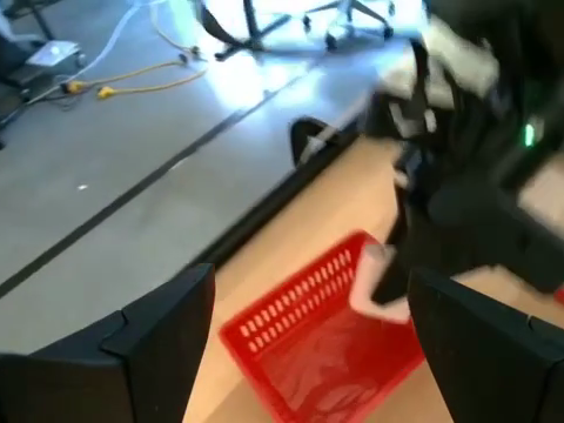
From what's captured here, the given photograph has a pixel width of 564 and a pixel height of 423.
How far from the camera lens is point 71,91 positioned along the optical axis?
2656mm

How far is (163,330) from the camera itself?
0.232 feet

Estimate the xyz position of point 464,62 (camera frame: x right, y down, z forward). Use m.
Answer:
(0.097, -0.079, 0.203)

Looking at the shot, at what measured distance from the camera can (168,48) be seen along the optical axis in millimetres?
2938

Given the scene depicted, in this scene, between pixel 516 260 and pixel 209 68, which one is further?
pixel 209 68

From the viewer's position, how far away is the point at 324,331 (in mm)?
334

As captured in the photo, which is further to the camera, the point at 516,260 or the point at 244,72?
the point at 244,72

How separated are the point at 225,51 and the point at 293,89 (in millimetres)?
817

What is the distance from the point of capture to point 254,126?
2.078 meters

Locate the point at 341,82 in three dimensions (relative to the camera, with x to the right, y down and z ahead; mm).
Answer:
(352, -767, 2279)

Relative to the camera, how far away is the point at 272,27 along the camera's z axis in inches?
115.75

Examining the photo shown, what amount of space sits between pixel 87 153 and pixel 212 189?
0.878m

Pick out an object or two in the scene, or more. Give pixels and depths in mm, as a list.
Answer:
- red basket (319,341): 329 mm

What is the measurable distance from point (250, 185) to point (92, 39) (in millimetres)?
2587

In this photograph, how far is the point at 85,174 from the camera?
198.1 centimetres

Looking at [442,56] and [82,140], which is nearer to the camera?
[442,56]

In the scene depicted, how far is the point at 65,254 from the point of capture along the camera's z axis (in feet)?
5.256

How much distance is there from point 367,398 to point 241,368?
0.338 ft
